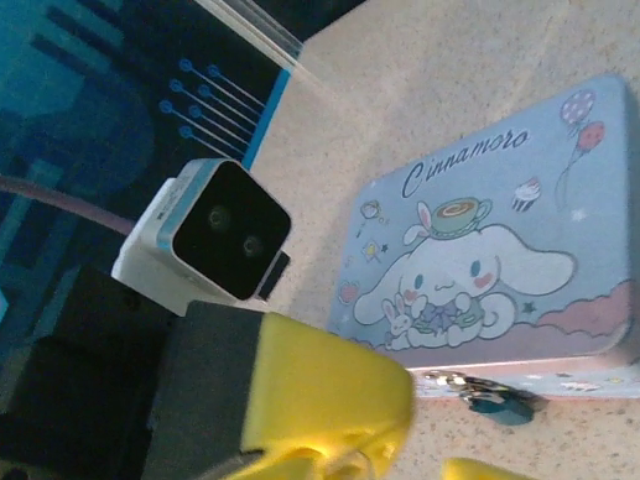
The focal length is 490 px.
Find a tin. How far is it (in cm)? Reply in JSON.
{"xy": [530, 235], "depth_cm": 20.6}
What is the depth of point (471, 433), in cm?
28.0
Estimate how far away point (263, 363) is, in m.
0.112
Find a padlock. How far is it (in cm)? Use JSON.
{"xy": [500, 398], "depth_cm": 24.0}
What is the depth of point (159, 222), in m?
0.167
